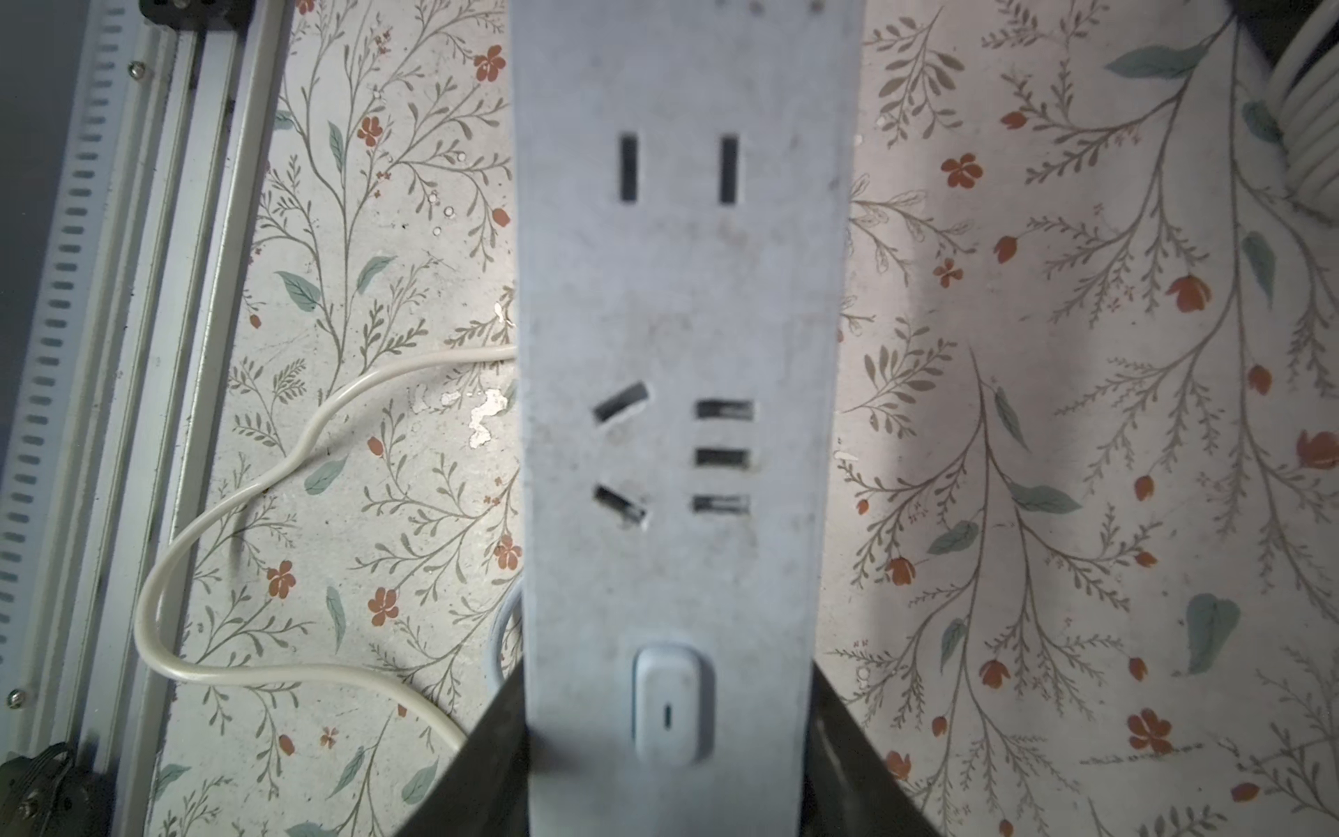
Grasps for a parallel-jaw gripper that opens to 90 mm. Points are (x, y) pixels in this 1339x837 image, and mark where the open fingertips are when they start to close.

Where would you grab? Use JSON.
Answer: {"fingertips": [[298, 598], [319, 709]]}

